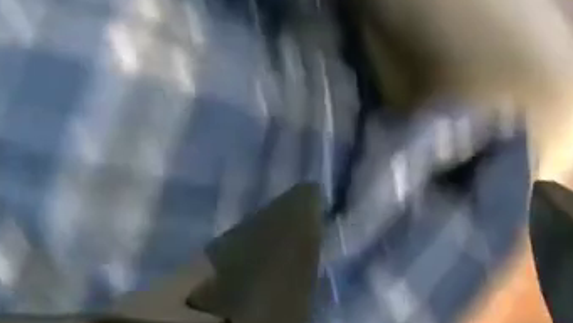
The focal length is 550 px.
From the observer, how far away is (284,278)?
0.261ft

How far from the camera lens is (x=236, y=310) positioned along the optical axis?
0.206 feet

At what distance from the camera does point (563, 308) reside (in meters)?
0.086

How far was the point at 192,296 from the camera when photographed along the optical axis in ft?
0.217

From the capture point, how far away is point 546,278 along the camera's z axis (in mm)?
90

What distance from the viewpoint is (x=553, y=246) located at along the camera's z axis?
87mm

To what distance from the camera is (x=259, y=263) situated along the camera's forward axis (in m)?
0.073

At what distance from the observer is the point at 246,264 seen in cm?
7.3
